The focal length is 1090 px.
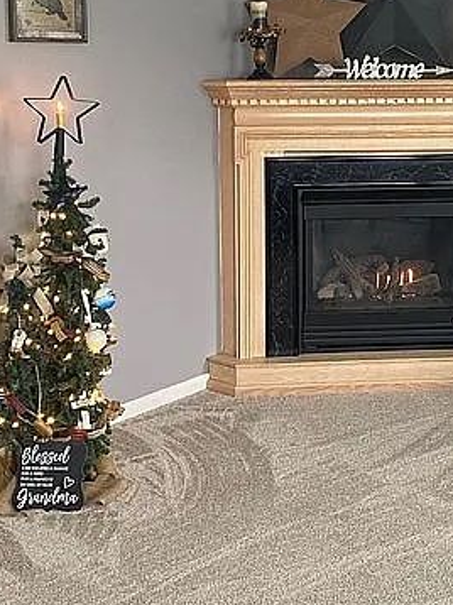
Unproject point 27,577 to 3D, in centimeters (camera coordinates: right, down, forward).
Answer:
(-59, 82, 346)

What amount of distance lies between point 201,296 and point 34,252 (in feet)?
4.01

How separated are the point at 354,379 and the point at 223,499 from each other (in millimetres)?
1319

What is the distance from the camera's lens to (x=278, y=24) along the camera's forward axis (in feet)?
16.2

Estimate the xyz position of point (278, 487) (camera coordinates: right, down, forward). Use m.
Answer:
(0.19, 0.66, 4.04)

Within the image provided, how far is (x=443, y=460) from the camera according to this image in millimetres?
4225

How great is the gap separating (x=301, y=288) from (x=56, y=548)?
1.92 m

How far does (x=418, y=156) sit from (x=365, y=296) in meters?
0.73

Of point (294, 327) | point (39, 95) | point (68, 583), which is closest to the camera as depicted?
point (68, 583)

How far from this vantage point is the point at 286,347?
5.15 m

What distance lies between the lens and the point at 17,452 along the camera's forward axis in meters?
3.90

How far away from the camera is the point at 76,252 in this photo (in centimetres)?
387

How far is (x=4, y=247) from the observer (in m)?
4.18

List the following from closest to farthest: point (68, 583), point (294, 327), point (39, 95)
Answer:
point (68, 583) → point (39, 95) → point (294, 327)

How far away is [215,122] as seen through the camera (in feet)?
16.4

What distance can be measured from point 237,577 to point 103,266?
1.28m

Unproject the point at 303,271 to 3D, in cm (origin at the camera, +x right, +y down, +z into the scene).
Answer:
(36, -15, 512)

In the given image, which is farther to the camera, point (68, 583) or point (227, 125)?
point (227, 125)

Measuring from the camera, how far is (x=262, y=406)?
16.1 ft

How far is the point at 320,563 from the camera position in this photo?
137 inches

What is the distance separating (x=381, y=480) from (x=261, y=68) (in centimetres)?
197

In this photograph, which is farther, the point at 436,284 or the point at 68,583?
the point at 436,284

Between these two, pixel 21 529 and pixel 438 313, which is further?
pixel 438 313
